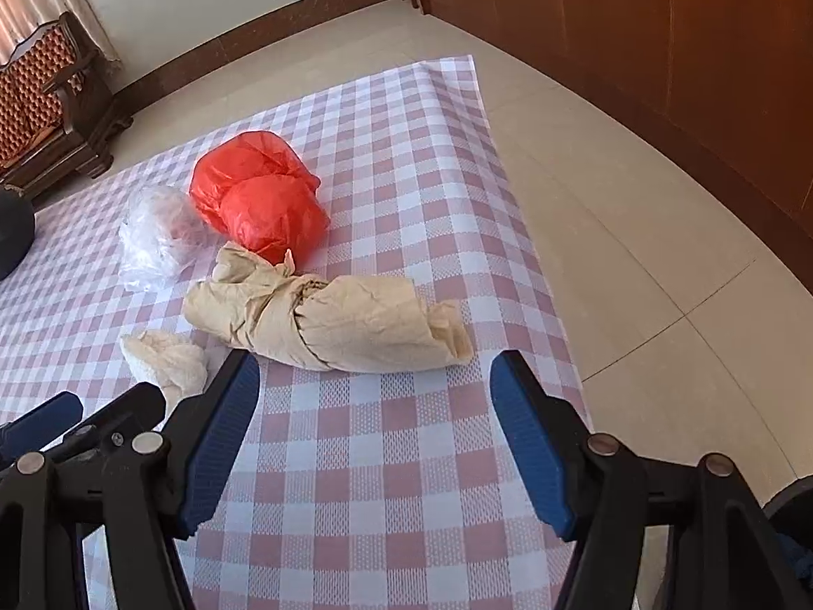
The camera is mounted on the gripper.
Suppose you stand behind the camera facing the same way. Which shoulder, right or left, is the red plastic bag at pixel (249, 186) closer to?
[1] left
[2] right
1
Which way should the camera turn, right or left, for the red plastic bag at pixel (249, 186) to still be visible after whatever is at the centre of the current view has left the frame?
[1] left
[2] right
1
